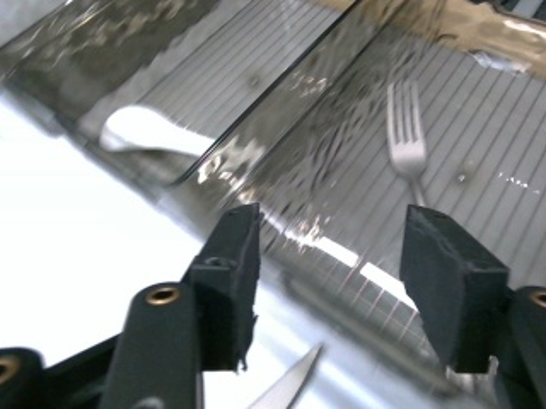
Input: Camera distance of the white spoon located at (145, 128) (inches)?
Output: 11.3 inches
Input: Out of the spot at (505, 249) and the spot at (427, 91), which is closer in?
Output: The spot at (505, 249)
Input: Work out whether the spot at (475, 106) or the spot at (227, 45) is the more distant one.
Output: The spot at (227, 45)
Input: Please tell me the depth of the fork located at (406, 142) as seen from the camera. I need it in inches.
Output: 9.8 inches
